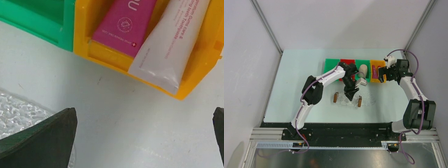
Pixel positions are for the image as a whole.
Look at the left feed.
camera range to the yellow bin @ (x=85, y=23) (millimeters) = 205
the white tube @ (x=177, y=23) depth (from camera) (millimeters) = 210
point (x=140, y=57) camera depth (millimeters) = 214
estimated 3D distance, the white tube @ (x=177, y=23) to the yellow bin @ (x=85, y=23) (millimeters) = 81
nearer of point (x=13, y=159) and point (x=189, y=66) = point (x=13, y=159)
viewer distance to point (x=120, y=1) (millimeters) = 220
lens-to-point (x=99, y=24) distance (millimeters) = 222
